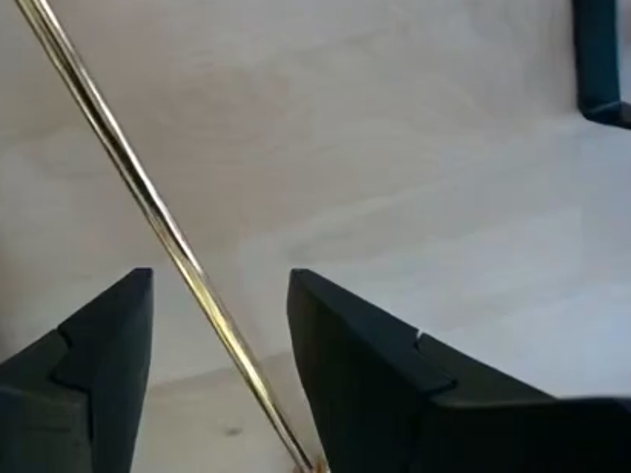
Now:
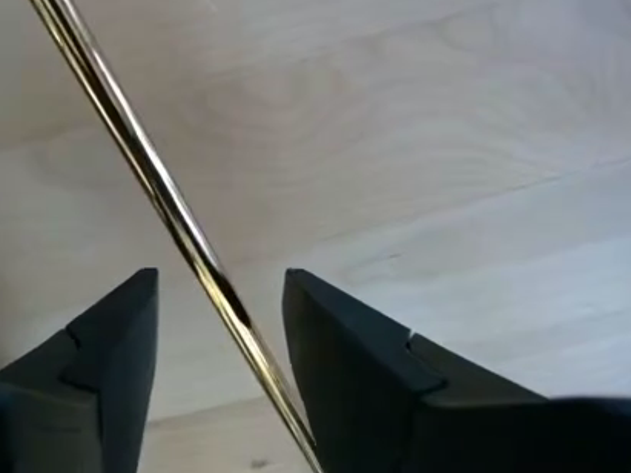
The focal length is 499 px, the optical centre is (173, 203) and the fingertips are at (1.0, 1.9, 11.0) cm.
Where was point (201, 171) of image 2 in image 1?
[175, 165]
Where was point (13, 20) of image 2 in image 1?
[15, 41]
